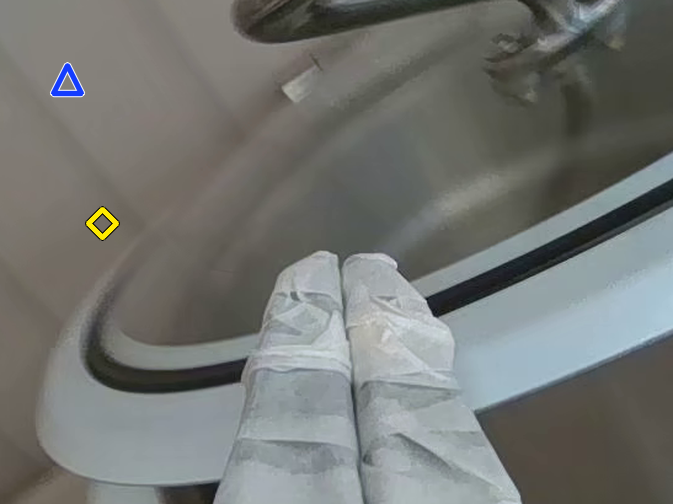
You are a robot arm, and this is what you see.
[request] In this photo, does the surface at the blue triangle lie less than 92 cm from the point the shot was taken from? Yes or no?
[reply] yes
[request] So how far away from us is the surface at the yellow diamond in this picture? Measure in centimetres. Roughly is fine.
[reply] about 46 cm
